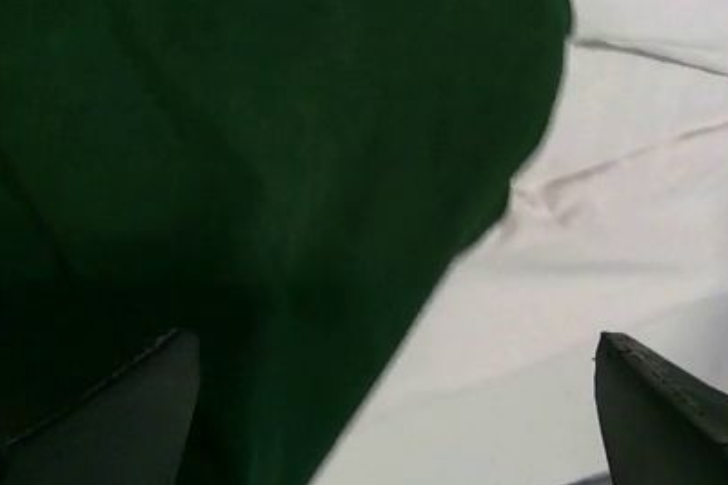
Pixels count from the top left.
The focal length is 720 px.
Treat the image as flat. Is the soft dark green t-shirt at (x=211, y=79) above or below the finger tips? above
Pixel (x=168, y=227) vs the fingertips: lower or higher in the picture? higher
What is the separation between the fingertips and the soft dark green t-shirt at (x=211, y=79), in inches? 3.7
